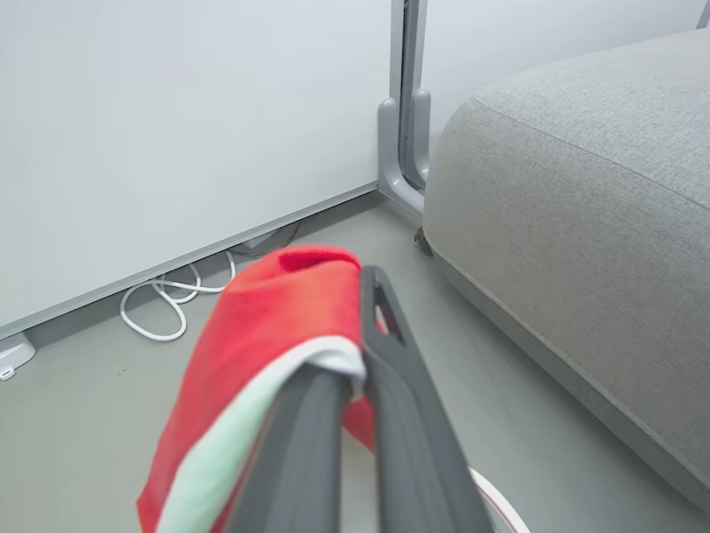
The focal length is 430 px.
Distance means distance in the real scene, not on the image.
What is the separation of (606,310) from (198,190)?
1.850 feet

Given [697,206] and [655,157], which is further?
[655,157]

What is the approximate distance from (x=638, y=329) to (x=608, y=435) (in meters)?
0.227

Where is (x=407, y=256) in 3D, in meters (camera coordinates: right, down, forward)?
(0.098, -0.019, 0.796)

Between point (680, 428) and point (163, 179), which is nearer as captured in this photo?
point (680, 428)

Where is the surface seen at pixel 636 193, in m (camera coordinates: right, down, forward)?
(0.242, -0.062, 0.353)

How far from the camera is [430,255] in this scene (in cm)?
79.2

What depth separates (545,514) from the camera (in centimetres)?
46.9

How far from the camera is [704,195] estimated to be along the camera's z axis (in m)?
0.322

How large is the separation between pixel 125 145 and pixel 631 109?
599 millimetres

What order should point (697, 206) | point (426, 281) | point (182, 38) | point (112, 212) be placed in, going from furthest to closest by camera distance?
point (426, 281), point (112, 212), point (182, 38), point (697, 206)

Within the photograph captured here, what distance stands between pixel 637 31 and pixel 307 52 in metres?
0.941

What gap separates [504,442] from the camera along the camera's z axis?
1.746ft

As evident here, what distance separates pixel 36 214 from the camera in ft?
1.803

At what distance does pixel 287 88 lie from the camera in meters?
0.637

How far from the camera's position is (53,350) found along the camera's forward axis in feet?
2.201

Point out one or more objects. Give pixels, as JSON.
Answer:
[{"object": "red cloth", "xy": [264, 325]}]

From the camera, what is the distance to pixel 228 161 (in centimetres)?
65.5
